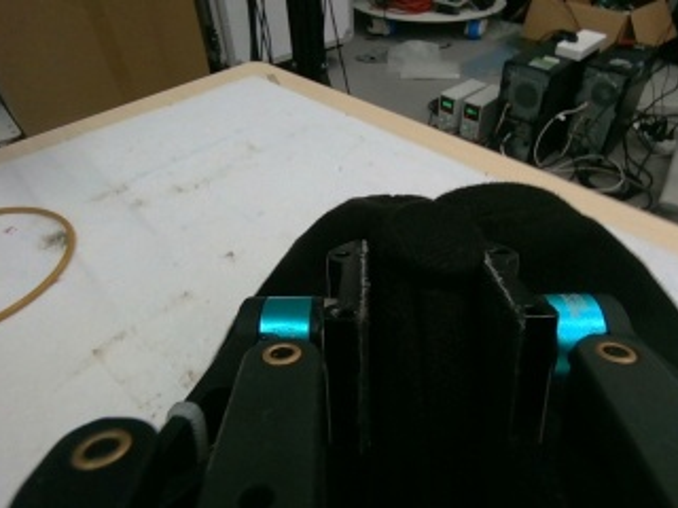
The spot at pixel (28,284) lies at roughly 37 centimetres from the camera.
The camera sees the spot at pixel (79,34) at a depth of 173 centimetres.
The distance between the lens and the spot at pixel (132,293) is 36 centimetres.
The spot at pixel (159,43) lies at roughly 191 centimetres from the camera.
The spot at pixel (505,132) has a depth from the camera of 159 centimetres.
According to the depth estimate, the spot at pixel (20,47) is 166 centimetres from the camera.
